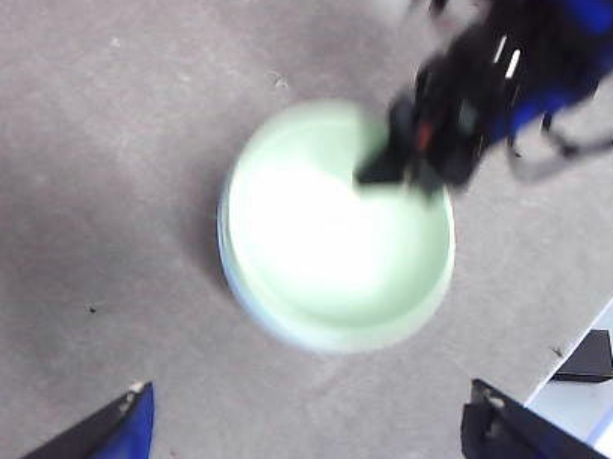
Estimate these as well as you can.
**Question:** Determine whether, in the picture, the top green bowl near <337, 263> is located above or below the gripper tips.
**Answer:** Above.

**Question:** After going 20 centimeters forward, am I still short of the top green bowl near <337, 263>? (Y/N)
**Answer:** Y.

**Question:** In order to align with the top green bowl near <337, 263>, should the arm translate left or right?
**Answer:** Right.

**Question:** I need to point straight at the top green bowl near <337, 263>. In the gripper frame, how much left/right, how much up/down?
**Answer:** 1.8 centimeters to the right, then 8.1 centimeters down.

